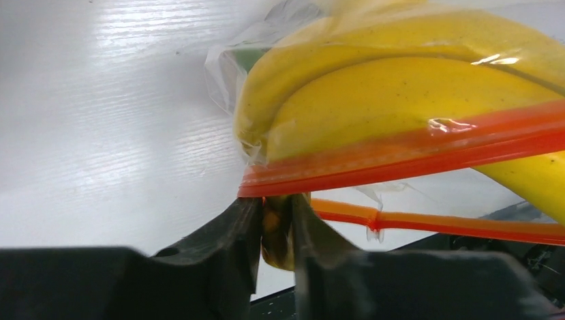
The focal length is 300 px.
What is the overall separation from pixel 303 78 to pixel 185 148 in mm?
194

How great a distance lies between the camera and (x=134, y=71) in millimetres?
250

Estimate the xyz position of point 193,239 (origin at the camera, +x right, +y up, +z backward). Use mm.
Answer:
(-25, -23, -85)

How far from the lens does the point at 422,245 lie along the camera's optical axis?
447 millimetres

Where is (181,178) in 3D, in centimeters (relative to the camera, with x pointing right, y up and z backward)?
(-10.0, -1.8, -29.4)

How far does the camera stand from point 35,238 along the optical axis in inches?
10.55

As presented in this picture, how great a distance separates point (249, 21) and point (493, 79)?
21.6 cm

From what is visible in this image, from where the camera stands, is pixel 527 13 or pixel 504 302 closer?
pixel 504 302

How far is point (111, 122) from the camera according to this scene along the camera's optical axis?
0.257m

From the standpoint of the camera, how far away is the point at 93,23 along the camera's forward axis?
23.0 cm

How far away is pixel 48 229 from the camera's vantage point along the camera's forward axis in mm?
269

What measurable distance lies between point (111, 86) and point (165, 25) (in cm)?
6.8

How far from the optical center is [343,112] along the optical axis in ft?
0.376

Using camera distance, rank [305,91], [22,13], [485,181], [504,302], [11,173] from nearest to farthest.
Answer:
[504,302]
[305,91]
[22,13]
[11,173]
[485,181]

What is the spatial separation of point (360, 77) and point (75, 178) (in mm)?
265

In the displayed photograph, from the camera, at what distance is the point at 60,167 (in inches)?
10.06

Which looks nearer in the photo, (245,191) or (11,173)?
(245,191)

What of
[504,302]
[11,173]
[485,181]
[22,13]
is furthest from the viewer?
[485,181]

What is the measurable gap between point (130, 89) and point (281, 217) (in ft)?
0.661

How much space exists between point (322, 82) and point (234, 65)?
0.160 meters

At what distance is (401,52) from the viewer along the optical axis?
0.367 feet

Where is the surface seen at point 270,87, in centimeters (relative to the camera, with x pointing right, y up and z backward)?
(-0.5, 3.1, -12.6)

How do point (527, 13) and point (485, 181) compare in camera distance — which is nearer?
point (527, 13)
